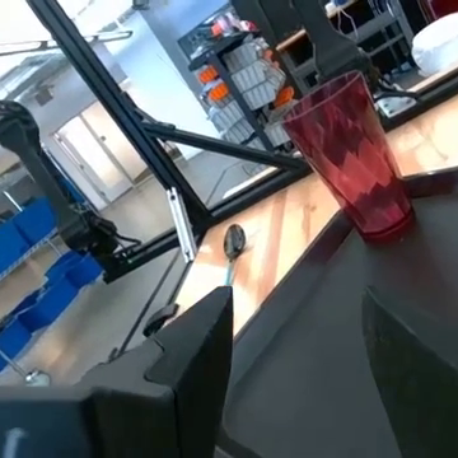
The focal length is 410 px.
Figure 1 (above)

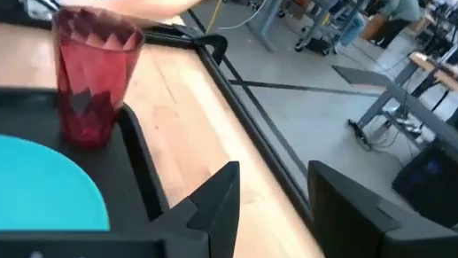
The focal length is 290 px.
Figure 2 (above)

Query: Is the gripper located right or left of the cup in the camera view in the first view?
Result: Left
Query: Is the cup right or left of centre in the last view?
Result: Left
